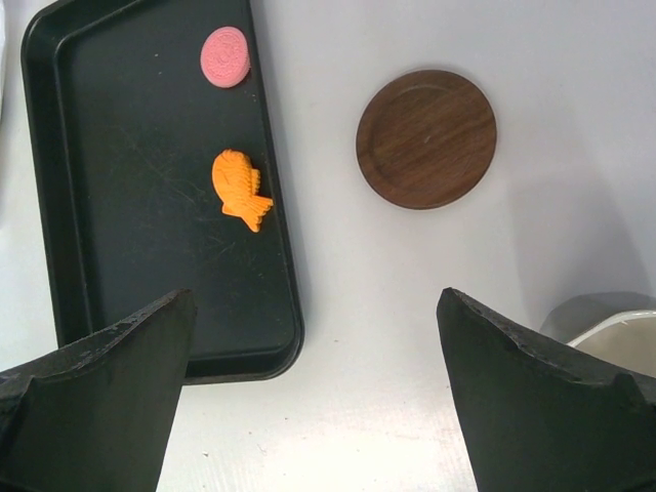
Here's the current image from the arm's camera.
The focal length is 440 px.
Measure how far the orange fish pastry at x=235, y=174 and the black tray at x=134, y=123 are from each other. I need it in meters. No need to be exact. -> around 0.12 m
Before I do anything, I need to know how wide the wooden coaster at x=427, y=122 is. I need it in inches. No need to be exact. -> around 3 in
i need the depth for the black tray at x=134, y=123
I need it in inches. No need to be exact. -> around 15 in
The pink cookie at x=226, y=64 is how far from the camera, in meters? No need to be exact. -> around 0.33 m
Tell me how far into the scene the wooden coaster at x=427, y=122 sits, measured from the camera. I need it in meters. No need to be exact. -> around 0.28 m
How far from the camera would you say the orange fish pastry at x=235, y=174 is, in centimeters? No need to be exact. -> around 32 cm
